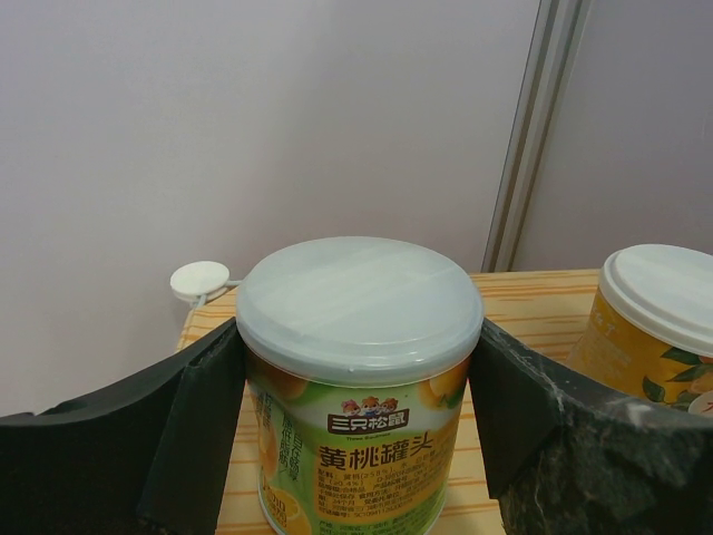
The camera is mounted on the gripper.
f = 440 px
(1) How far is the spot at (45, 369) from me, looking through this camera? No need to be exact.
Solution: 0.29 meters
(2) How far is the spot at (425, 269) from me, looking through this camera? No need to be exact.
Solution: 0.13 meters
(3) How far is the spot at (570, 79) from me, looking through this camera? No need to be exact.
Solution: 0.40 meters
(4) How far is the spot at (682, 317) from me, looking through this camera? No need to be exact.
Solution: 0.16 meters
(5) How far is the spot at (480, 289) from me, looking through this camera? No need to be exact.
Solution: 0.28 meters
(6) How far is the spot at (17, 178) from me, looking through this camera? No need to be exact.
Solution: 0.23 meters
